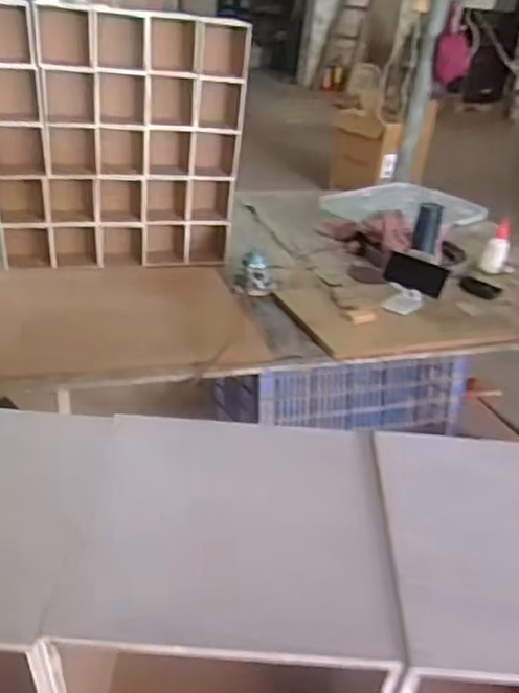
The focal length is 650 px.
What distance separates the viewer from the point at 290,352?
1.378 metres

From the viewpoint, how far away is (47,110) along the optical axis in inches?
59.55

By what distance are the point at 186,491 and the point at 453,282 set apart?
157.5 cm

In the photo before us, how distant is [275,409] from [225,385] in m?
0.355

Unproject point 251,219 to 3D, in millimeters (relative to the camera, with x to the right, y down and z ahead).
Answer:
(-25, -391, 2080)

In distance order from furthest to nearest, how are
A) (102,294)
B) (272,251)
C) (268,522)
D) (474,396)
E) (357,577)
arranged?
(474,396), (272,251), (102,294), (268,522), (357,577)

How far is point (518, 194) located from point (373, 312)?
392 millimetres

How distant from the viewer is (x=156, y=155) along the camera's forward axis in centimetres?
165.9

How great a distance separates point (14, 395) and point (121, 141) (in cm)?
72.9

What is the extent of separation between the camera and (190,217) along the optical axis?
176.4cm

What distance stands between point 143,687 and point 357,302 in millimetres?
1396

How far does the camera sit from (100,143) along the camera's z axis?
159.1cm

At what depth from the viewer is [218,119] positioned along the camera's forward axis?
1681mm

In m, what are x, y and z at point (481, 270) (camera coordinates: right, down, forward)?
(0.671, -0.225, 2.000)

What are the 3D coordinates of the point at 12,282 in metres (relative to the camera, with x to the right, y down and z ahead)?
(-0.570, -0.146, 1.518)

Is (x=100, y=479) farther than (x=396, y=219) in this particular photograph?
No

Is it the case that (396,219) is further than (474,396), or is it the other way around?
(474,396)

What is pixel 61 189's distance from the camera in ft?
5.283

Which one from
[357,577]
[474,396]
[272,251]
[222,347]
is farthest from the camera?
[474,396]

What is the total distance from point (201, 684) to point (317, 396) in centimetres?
155.6

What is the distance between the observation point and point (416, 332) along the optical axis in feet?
5.128

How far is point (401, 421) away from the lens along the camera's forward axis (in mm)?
1892

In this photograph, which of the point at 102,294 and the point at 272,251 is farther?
the point at 272,251
